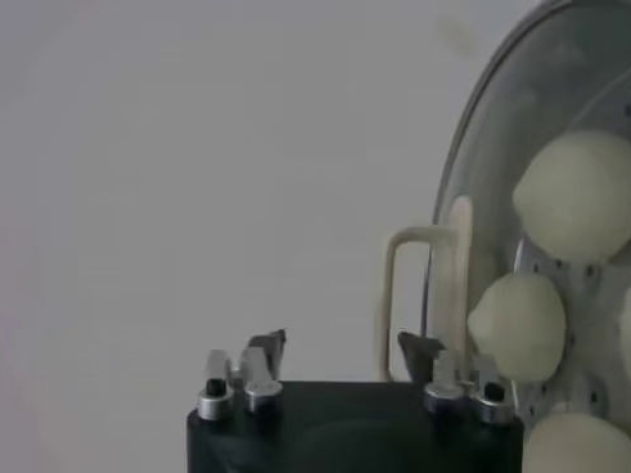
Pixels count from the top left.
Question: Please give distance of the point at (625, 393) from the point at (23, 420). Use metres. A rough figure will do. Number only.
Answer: 0.62

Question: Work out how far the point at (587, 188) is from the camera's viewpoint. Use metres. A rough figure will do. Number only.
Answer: 0.21

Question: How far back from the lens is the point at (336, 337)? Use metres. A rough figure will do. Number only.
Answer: 0.53

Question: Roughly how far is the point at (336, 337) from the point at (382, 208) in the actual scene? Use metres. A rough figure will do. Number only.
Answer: 0.17

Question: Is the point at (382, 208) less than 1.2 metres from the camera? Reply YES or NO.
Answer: YES.

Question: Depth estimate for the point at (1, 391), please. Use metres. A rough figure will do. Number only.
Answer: 0.52

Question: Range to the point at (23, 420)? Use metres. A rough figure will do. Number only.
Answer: 0.52

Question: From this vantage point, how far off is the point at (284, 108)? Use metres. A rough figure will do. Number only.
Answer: 0.56

